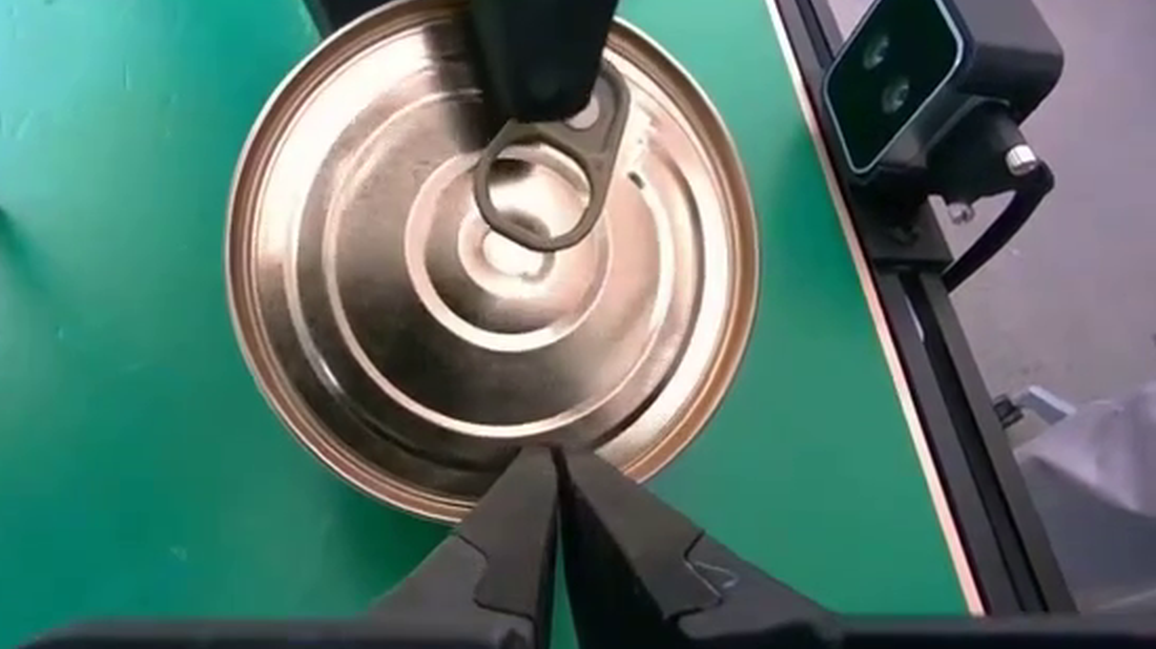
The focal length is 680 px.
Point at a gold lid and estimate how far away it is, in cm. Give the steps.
Pixel: (490, 248)
Endpoints: (227, 305), (746, 187)
Span in the image = √((746 - 227)² + (305 - 187)²) = 532 px
True span ≈ 8.9 cm
Distance from the camera = focal length · true span / span in the image = 680 · 8.9 / 532 = 11.4 cm
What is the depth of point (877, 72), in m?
0.181
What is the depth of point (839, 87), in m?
0.196
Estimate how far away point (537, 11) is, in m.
0.089
